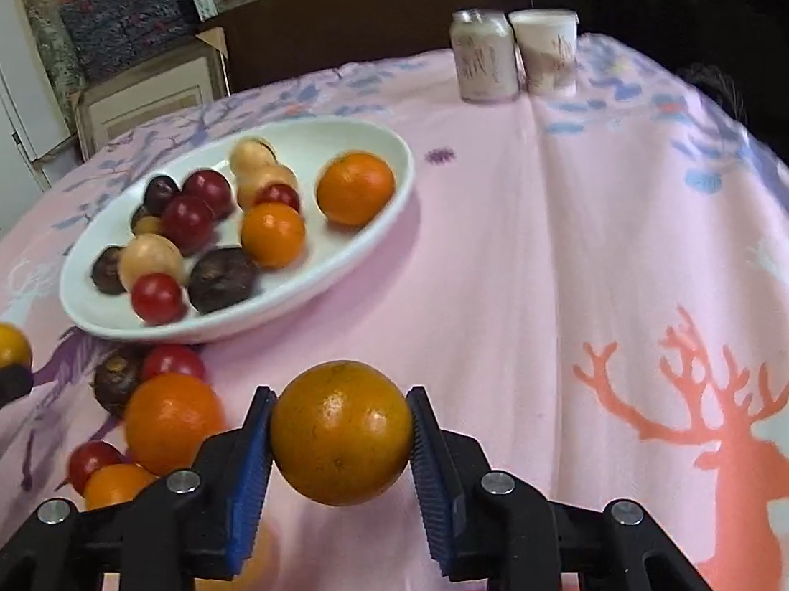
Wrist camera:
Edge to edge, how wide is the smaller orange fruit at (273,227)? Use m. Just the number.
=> 0.04
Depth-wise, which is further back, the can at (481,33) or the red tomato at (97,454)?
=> can
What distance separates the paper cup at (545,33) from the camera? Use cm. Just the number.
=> 34
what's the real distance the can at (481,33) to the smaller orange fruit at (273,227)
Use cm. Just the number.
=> 29
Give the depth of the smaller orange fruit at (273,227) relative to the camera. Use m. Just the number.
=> 0.24
